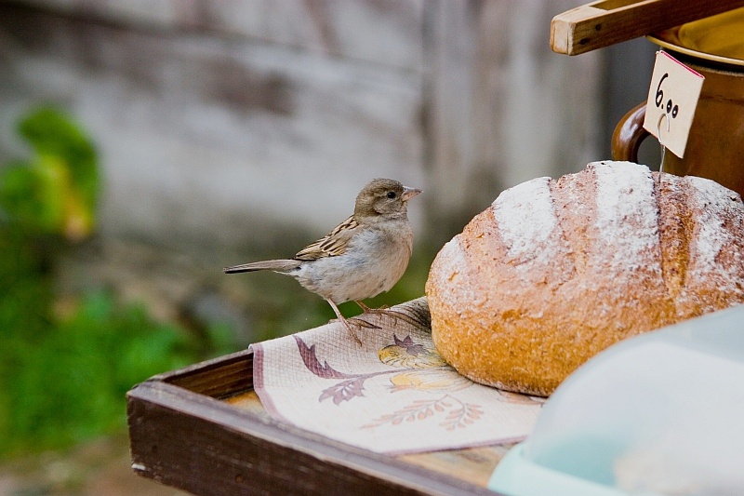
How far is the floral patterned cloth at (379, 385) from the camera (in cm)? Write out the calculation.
Edges: (286, 423), (540, 397)
Physical span ~ 17.0 cm
Apparent span = sqrt((540 - 286)**2 + (423 - 397)**2) = 255 px
Focal length ~ 2550 px
Distance from the camera = focal length * physical span / apparent span = 2550 * 17.0 / 255 = 170.0 cm
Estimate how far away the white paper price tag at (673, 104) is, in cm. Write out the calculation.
Edges: (660, 50), (682, 158)
Physical span ~ 7.5 cm
Apparent span = sqrt((682 - 660)**2 + (158 - 50)**2) = 110 px
Distance from the camera = focal length * physical span / apparent span = 2550 * 7.5 / 110 = 173.9 cm
